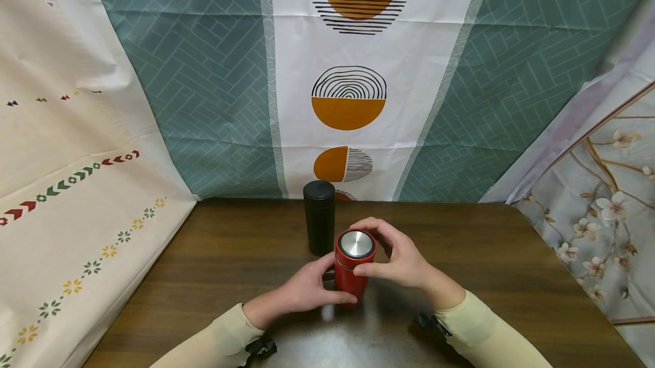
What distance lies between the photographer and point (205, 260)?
59.8 cm

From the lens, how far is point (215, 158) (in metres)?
0.603

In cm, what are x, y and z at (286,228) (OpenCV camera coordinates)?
(-12.3, 13.5, 67.1)

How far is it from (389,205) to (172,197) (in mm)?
620

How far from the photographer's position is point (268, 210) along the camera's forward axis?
73.0cm

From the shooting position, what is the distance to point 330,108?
504 mm

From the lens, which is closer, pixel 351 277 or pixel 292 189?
pixel 351 277

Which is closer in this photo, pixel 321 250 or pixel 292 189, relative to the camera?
pixel 321 250

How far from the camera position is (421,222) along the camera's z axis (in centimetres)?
69.7

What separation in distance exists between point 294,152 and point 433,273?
40.2cm

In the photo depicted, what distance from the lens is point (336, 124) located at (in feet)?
1.733

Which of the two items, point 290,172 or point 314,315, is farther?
point 290,172

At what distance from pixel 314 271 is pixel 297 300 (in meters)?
0.058

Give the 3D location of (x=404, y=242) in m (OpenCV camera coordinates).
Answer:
(0.117, 0.101, 0.382)

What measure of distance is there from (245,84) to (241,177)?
256 millimetres

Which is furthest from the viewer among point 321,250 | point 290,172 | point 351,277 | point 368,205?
point 368,205

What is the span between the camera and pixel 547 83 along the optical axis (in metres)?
0.487

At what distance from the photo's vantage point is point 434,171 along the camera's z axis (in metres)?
0.676

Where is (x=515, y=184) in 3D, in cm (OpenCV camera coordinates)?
(54.6, -0.1, 71.5)

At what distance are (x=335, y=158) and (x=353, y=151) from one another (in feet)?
0.160

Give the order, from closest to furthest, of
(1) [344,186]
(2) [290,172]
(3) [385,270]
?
(3) [385,270] → (2) [290,172] → (1) [344,186]

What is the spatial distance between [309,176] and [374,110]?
24.5 cm

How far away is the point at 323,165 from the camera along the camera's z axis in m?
0.615
